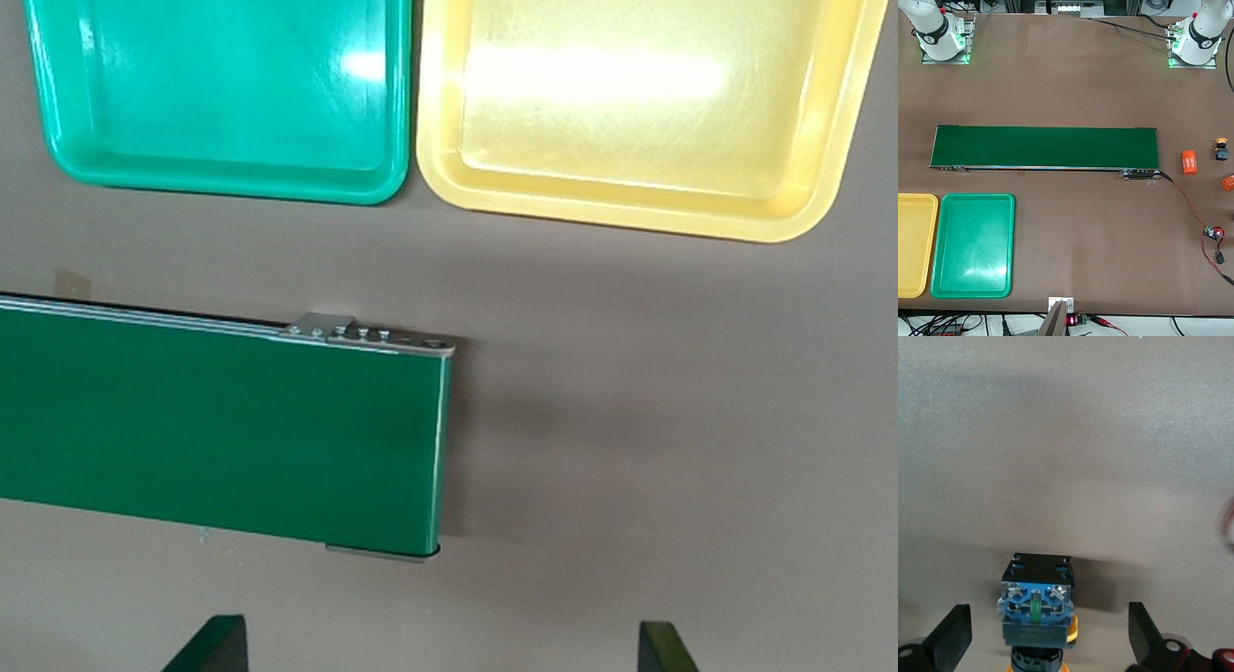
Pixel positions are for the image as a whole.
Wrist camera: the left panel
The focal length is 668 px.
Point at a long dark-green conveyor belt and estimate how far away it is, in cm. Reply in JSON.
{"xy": [179, 427], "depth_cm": 46.0}
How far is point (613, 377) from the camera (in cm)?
49.0
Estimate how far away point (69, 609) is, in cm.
61.9
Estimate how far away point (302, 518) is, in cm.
47.3
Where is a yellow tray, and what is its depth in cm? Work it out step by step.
Pixel: (653, 100)
Opposite edges: (418, 111), (859, 111)
Size in pixels = 859 - 418 = 441 px
Real size ~ 26.8 cm
Depth = focal length * real size / size in pixels = 668 * 26.8 / 441 = 40.6 cm
